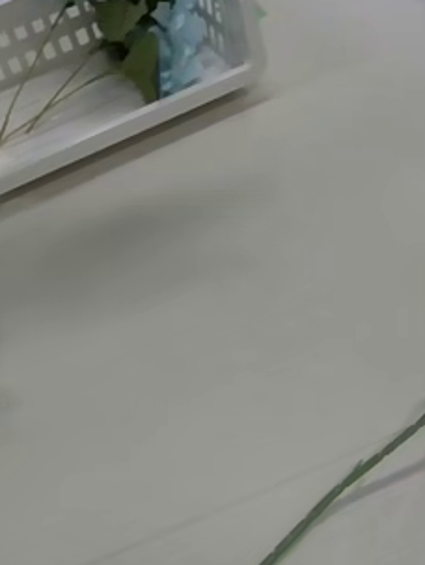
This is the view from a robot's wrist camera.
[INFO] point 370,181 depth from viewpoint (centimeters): 71.4
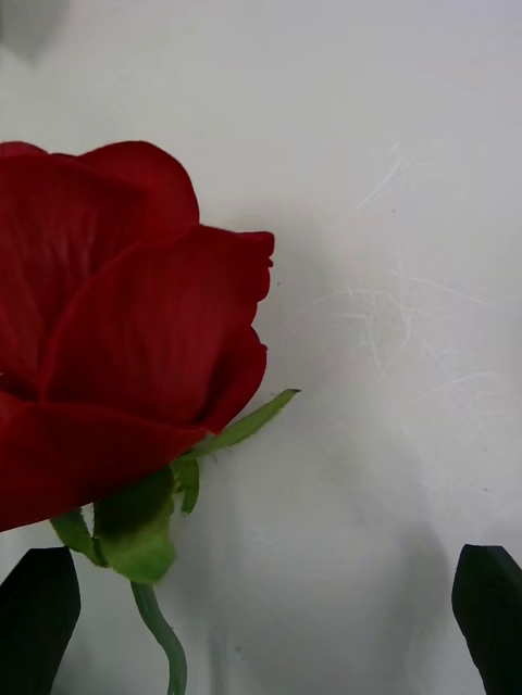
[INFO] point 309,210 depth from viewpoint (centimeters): 12.4
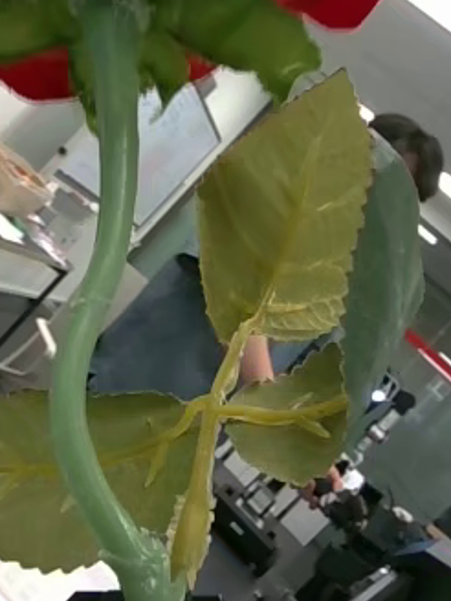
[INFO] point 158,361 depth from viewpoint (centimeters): 146.1
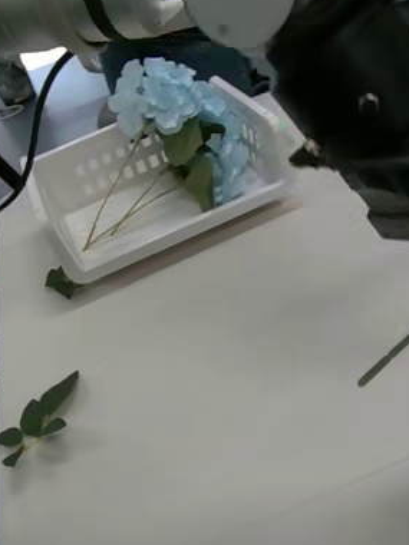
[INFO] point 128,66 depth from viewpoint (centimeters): 86.8
